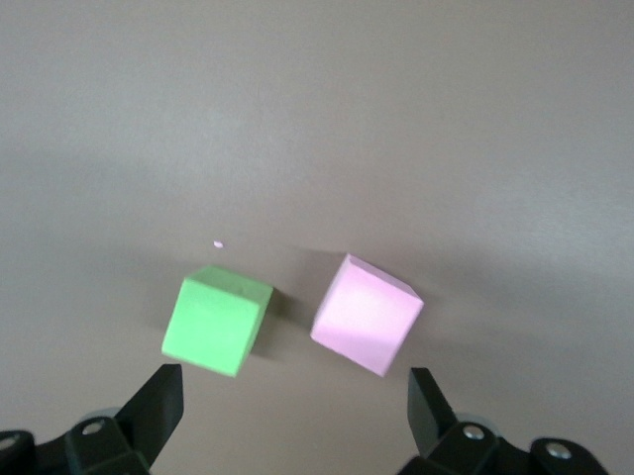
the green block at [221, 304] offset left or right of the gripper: Left 61 millimeters.
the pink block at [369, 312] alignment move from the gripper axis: Right 44 millimeters, up 4 millimeters.
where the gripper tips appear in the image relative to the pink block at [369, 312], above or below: Below.
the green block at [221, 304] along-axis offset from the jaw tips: 112 millimeters.
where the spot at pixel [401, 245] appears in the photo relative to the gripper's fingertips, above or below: Above.
